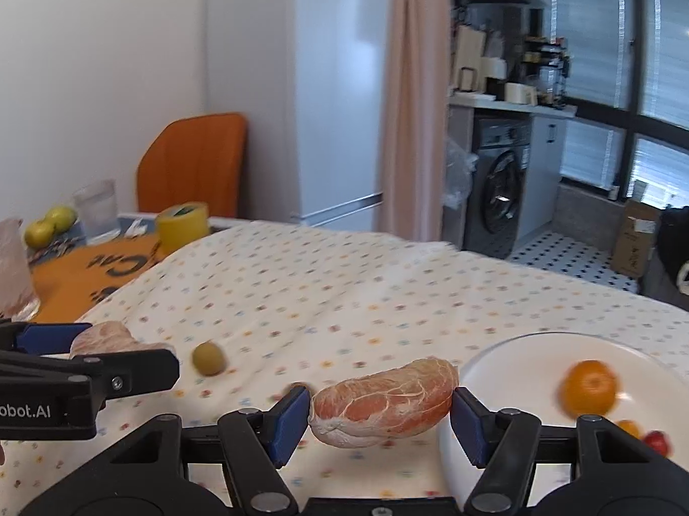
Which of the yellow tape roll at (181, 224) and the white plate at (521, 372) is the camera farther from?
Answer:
The yellow tape roll.
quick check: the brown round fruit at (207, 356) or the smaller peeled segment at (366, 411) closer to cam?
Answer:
The smaller peeled segment.
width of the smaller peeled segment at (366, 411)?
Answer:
Around 25 millimetres.
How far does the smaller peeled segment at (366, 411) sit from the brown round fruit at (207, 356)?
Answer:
Around 190 millimetres.
